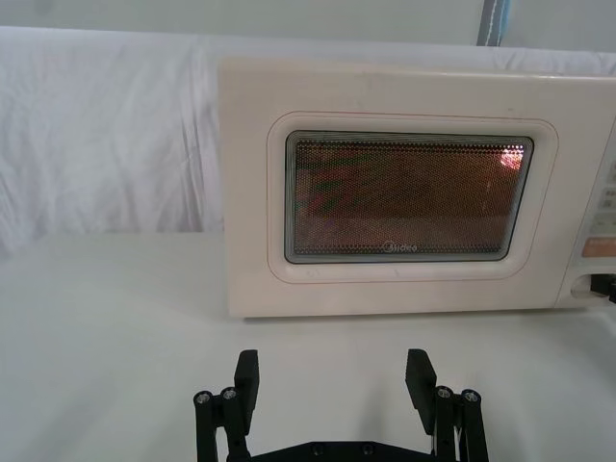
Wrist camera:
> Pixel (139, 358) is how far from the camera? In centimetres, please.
Pixel (139, 358) sits 35.4 cm from the camera.
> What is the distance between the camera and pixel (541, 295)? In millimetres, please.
The camera is separated from pixel (541, 295) by 409 mm.
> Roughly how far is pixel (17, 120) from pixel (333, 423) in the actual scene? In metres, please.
The distance of pixel (17, 120) from pixel (333, 423) is about 0.670 m.
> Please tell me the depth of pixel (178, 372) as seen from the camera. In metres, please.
In camera coordinates, pixel (178, 372) has a depth of 0.339 m.
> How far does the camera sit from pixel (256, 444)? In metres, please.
Seen from the camera, pixel (256, 444) lies at a depth of 0.273 m.
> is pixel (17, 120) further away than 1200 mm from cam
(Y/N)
N
